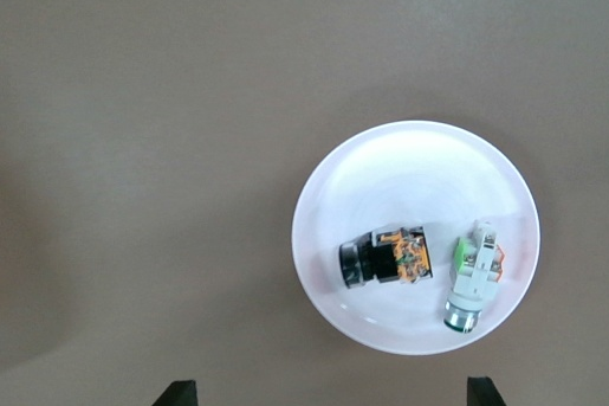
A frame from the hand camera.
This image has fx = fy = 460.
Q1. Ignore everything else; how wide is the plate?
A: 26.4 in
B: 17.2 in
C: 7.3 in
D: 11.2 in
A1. C: 7.3 in

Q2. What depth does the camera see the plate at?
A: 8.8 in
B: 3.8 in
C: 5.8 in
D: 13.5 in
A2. D: 13.5 in

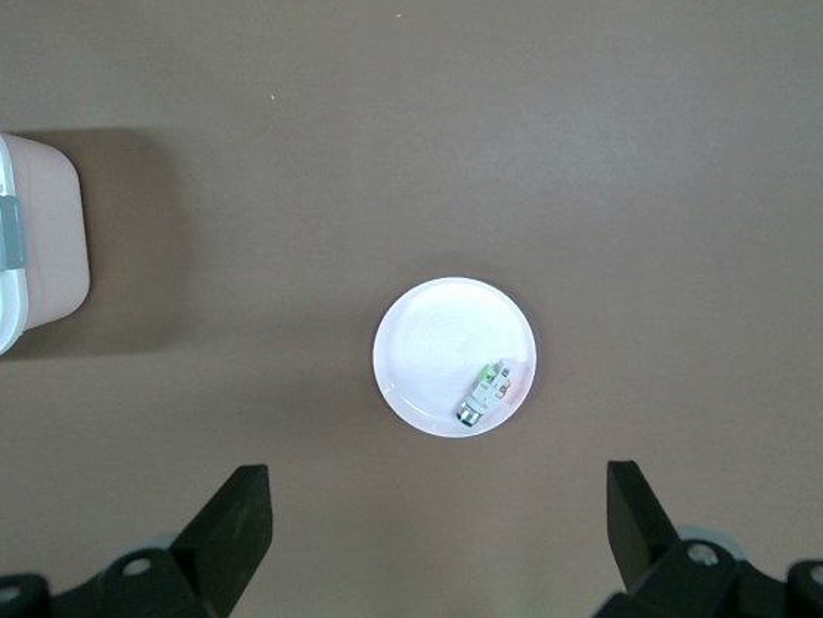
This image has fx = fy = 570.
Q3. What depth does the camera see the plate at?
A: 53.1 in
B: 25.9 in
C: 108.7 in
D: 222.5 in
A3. B: 25.9 in

